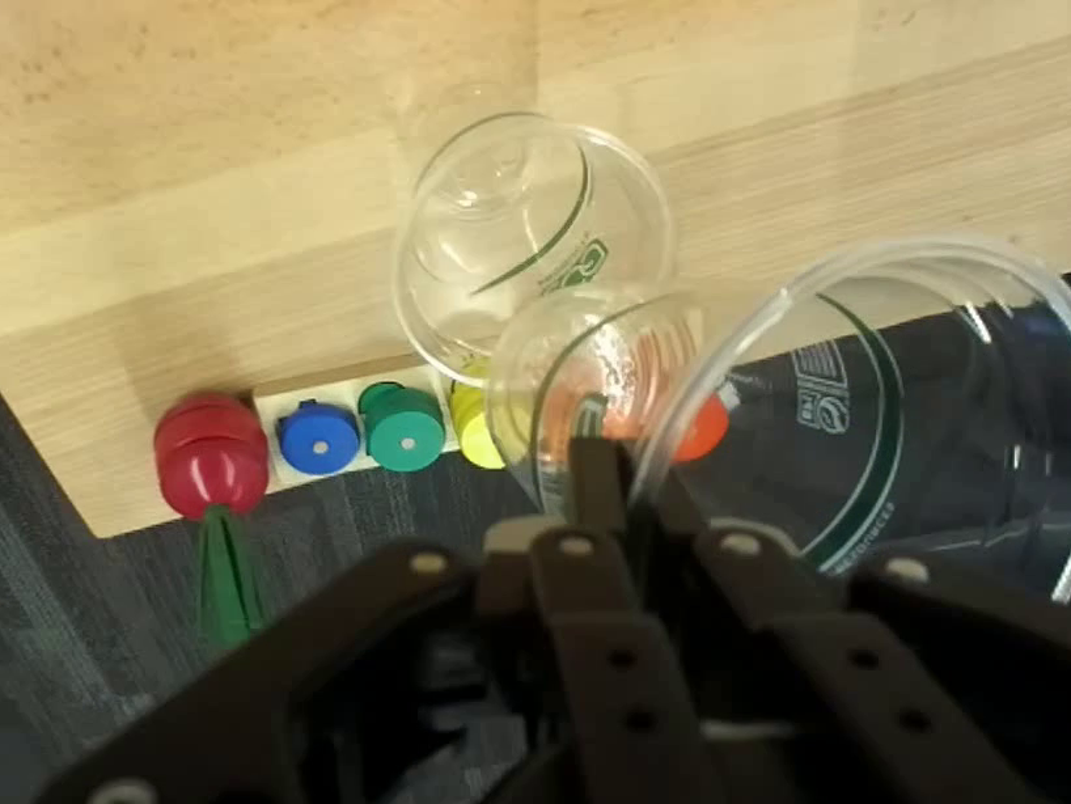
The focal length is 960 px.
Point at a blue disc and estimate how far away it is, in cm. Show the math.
Location: (318, 430)
Opposite edges: (279, 438), (359, 438)
Size in the image = 359 - 279 = 80 px
Real size: about 3.7 cm
Depth = focal length * real size / size in the image = 960 * 3.7 / 80 = 44.4 cm
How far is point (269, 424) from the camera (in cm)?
44.8
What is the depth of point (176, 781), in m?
0.08
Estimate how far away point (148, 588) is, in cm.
155.4
